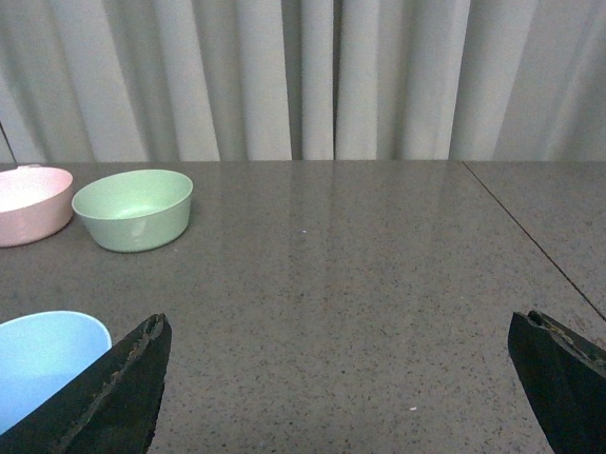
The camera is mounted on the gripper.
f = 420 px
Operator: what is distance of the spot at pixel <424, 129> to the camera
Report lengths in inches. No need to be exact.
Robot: About 25 inches
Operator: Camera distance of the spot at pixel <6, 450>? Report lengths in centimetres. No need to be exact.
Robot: About 6 centimetres
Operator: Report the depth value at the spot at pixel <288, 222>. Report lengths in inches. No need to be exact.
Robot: About 18 inches
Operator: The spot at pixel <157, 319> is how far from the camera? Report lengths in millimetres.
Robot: About 93 millimetres
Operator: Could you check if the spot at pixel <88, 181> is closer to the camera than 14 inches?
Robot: No
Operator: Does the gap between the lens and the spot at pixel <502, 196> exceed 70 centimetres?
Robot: No
